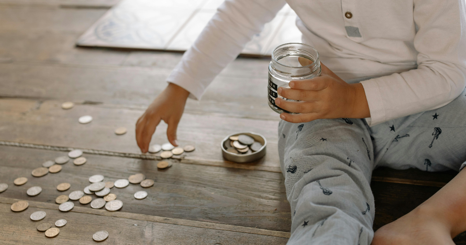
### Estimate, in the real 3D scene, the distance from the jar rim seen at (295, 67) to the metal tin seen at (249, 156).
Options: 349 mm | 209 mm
209 mm

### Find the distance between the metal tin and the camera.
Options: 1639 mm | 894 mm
894 mm

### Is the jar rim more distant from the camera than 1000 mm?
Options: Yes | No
No

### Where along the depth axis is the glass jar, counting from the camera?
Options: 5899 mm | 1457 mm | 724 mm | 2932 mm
724 mm

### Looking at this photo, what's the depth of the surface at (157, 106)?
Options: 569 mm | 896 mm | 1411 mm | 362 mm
896 mm

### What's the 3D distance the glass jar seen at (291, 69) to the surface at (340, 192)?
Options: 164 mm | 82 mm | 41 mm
164 mm

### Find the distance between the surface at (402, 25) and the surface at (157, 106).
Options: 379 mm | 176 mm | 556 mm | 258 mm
379 mm

